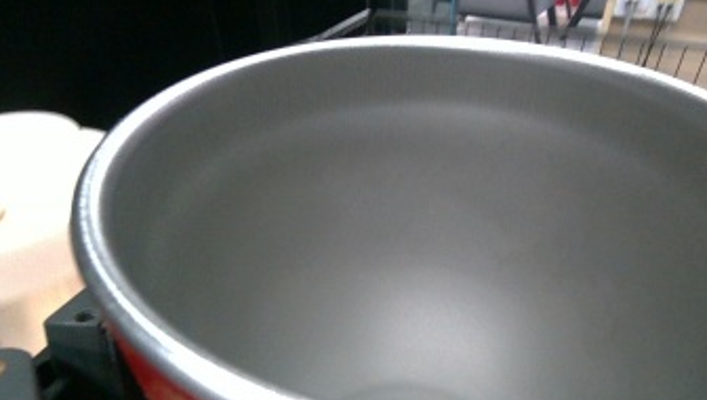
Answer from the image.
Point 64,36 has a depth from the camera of 1.0m.
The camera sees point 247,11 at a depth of 1.5m.
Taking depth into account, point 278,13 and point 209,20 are 0.2m apart.
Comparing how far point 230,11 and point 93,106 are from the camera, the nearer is point 93,106.
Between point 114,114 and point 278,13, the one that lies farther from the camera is point 278,13.
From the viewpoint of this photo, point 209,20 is 1.4m away.
